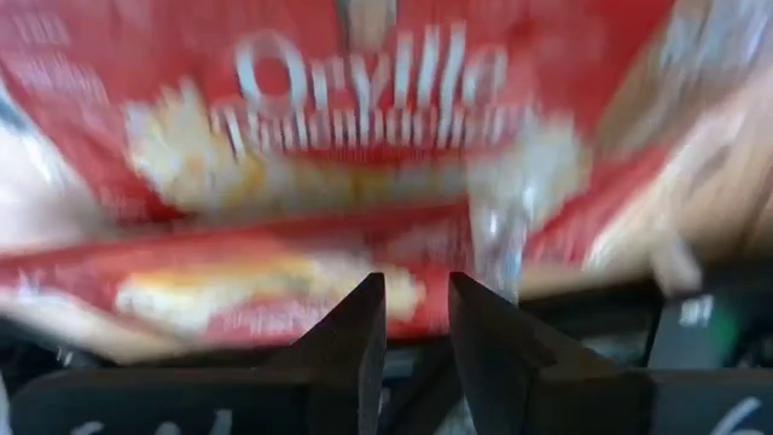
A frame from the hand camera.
- teleop check: sideways distance from claw to the top packet at pixel (399, 261), in centimeters? Answer in JSON. Count left as positive.
- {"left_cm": 0.6}
- Give the up/down error between the gripper's forward axis and the top packet at pixel (399, 261), measured in the wrist camera view. (Unit: centimeters) Answer in JSON. Use signs: + is up.
- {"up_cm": 0.3}
